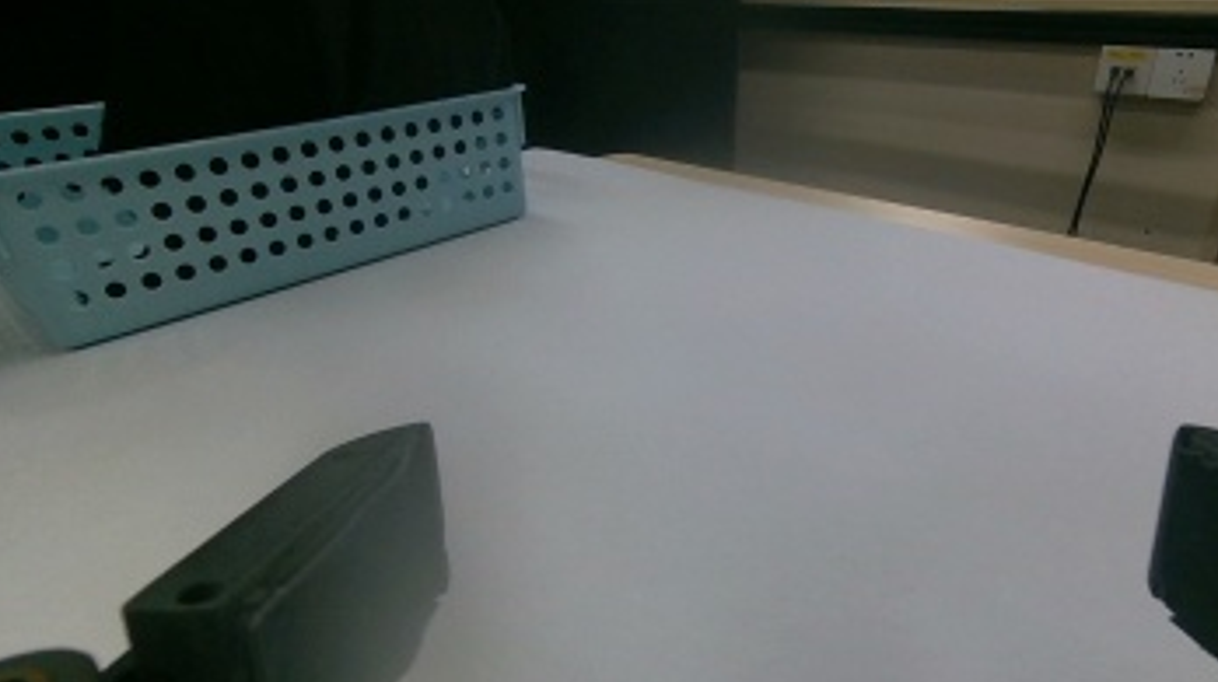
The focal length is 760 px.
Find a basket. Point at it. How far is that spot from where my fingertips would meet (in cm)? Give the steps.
Where the fingertips would meet: pixel (786, 445), depth ≈ 11.2 cm
Basket: pixel (138, 236), depth ≈ 35.8 cm
Forward = object depth - fingertip depth = 35.8 - 11.2 = 24.6 cm
Right of the fingertips ≈ -28.8 cm
Down from the fingertips ≈ -8.5 cm
Distance = √(forward² + right² + down²) = √(24.6² + (-28.8)² + (-8.5)²) = 38.8 cm
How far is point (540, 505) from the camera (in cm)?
25.0
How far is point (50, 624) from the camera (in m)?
0.21
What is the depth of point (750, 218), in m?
0.50
